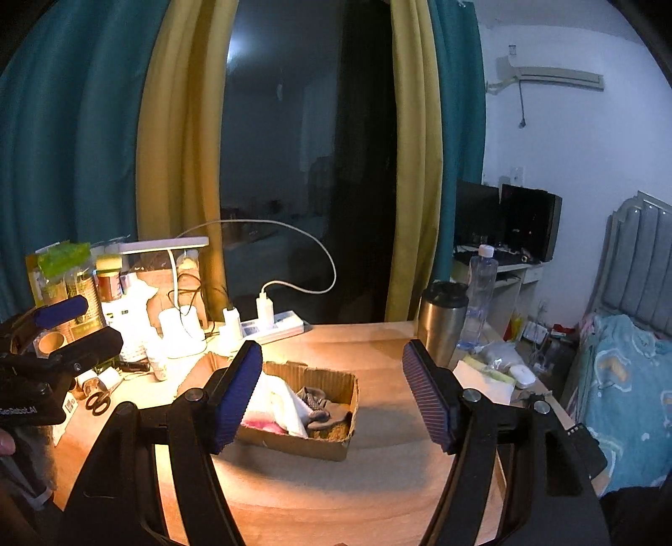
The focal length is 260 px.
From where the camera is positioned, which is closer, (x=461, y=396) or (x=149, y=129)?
(x=461, y=396)

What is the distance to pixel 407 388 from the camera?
0.420 m

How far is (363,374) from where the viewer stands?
1.509 feet

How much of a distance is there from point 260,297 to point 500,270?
1.140 m

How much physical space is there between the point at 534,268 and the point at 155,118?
1.906 metres

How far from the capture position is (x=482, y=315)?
481 millimetres

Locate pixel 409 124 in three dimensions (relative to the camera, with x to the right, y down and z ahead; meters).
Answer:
(0.289, -0.563, 0.821)

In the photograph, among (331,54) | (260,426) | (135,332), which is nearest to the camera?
(260,426)

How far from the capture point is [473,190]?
1.322 meters

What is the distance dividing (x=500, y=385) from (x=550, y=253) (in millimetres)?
1543

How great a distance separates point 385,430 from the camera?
1.099 feet

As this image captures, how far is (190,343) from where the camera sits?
0.494 m

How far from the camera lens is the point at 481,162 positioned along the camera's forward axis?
1.298 m

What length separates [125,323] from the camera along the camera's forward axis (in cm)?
38.8

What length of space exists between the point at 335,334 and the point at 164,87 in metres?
0.748

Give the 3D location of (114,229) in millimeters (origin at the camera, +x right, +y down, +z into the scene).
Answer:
(-614, -127, 528)
